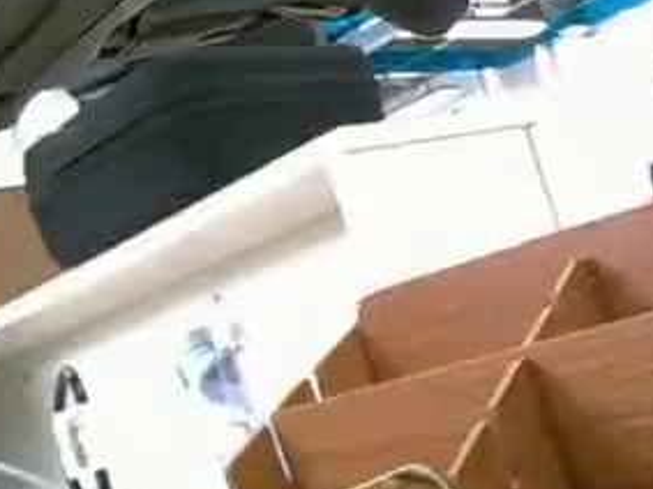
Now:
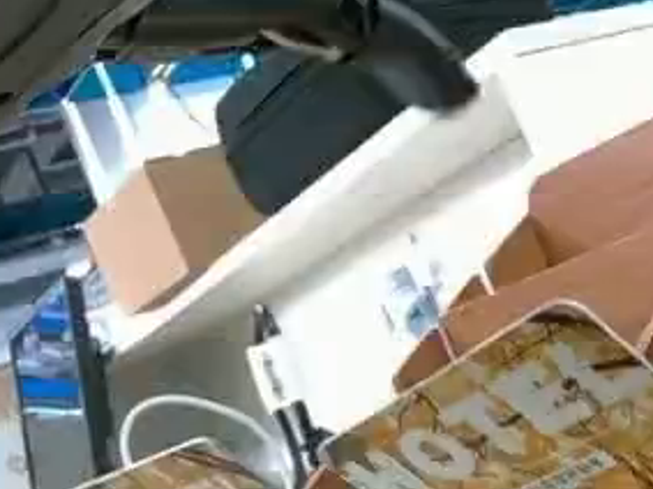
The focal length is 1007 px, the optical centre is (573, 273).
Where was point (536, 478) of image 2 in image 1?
out of view
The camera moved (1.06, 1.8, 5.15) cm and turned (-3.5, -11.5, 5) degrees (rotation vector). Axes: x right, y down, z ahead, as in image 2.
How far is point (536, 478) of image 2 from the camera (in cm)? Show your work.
In image 1: out of view, so can't triangulate
Estimated depth: about 12.8 cm
